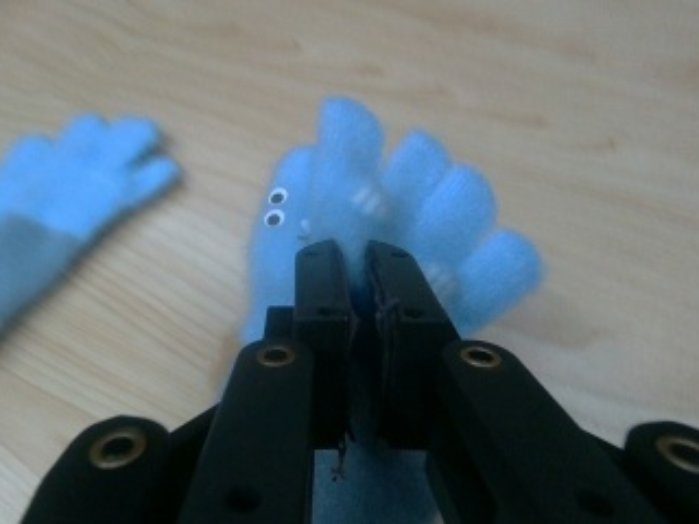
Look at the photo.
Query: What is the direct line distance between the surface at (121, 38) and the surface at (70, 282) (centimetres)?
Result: 16.3 cm
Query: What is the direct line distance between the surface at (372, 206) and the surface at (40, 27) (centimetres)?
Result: 28.4 cm
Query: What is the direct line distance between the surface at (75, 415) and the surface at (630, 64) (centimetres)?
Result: 30.7 cm
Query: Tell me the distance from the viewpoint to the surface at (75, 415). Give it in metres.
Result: 0.163 m
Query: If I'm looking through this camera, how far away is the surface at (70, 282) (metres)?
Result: 0.188 m
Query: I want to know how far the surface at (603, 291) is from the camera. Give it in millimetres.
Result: 194 mm
